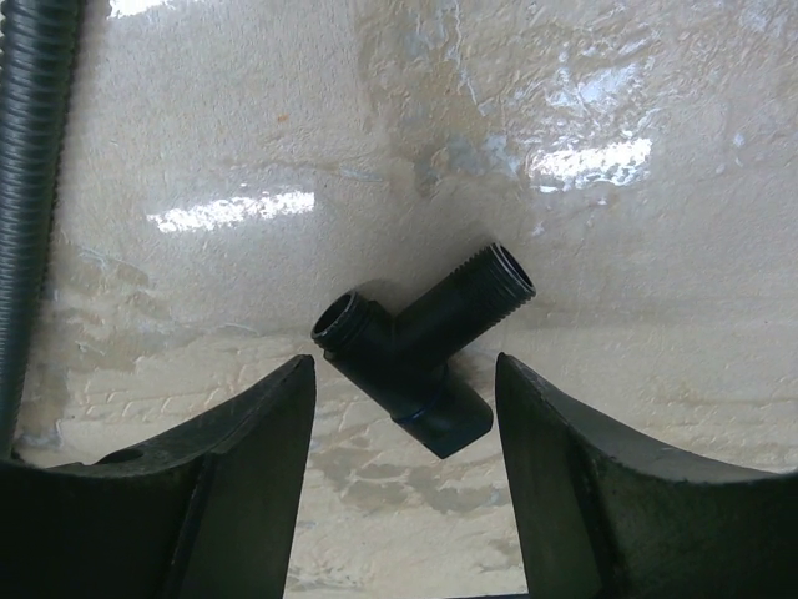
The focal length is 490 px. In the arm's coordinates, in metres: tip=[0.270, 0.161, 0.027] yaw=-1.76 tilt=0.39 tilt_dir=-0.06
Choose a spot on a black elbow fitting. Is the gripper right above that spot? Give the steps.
Black elbow fitting: pixel (392, 356)
Where the gripper would land: (404, 366)
Error right in the picture ≈ -0.004 m
Error up in the picture ≈ 0.004 m
Picture right, in the arm's axes = (cos(yaw), sin(yaw)) = (cos(-1.76), sin(-1.76)) = (-0.188, -0.982)
Picture up, in the arm's axes = (-sin(yaw), cos(yaw)) = (0.982, -0.188)
Move = error right × picture right + error up × picture up = -0.004 × (-0.188, -0.982) + 0.004 × (0.982, -0.188) = (0.005, 0.003) m
Target = tip + move = (0.270, 0.161) + (0.005, 0.003) = (0.275, 0.164) m
Distance to move = √(0.005² + 0.003²) = 0.006 m
Lined up (within 0.02 m)? 0.006 < 0.02, so yes
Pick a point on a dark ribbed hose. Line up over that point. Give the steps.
Dark ribbed hose: pixel (40, 28)
Where the gripper would land: (404, 366)
Error right in the picture ≈ -0.084 m
Error up in the picture ≈ 0.090 m
Picture right, in the arm's axes = (cos(yaw), sin(yaw)) = (cos(-1.76), sin(-1.76)) = (-0.188, -0.982)
Picture up, in the arm's axes = (-sin(yaw), cos(yaw)) = (0.982, -0.188)
Move = error right × picture right + error up × picture up = -0.084 × (-0.188, -0.982) + 0.090 × (0.982, -0.188) = (0.104, 0.066) m
Target = tip + move = (0.270, 0.161) + (0.104, 0.066) = (0.374, 0.227) m
Distance to move = √(0.104² + 0.066²) = 0.123 m
Lined up before the move (within 0.02 m)? 0.123 ≥ 0.02, so no
